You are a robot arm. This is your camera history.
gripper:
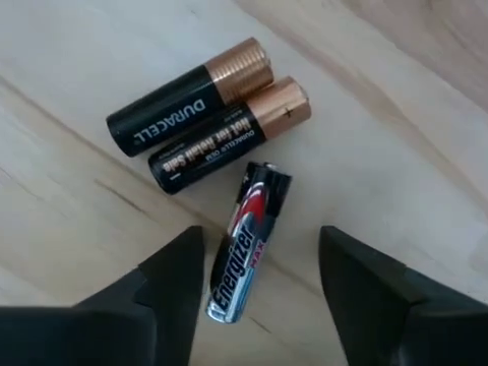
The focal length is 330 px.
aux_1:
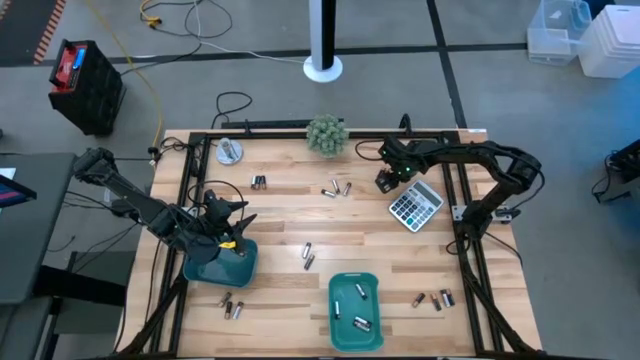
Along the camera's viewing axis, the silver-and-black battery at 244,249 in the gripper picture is 3.8 inches out.
